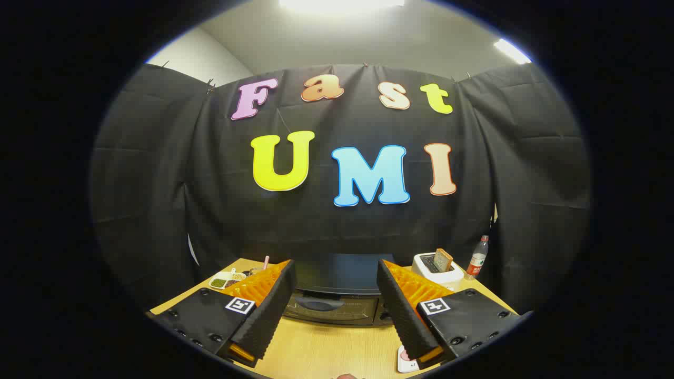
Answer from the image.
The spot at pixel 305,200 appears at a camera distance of 73 centimeters.
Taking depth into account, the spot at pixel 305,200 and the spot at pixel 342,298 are 51 centimeters apart.
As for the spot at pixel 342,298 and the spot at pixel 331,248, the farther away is the spot at pixel 331,248.
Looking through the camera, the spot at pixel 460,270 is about 36 centimeters away.
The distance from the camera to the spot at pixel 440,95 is 75 centimeters.
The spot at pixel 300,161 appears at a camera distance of 72 centimeters.
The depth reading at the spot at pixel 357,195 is 73 centimeters.
